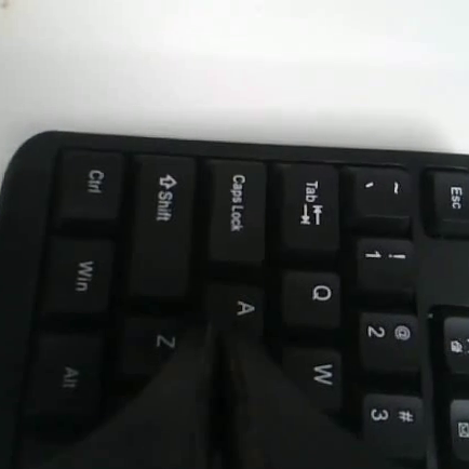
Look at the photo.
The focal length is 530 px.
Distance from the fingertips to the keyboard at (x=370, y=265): 4.8 centimeters.
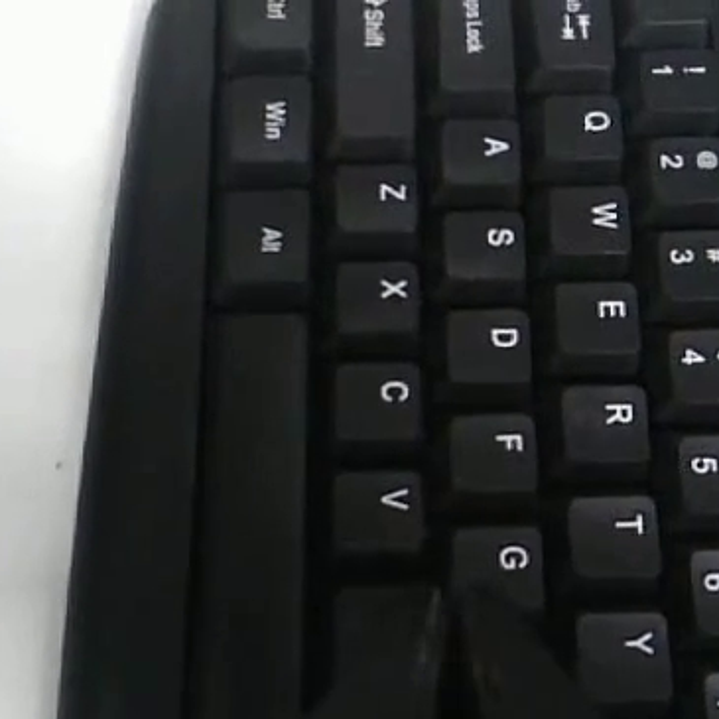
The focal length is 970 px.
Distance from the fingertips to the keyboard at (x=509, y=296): 7.7 centimeters.
